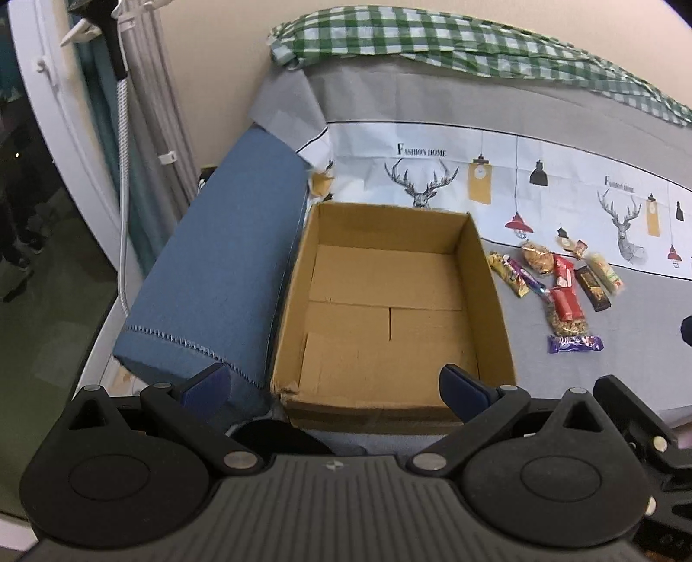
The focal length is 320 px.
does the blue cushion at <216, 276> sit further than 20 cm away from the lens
Yes.
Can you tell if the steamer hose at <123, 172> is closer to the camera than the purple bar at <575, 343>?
No.
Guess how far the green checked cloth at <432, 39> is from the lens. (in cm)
Somewhere near 53 cm.
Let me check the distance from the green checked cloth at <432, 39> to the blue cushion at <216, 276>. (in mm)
I get 664 mm.
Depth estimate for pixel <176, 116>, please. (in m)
0.83 m, roughly.
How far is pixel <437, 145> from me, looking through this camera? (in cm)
It's 69 cm away.
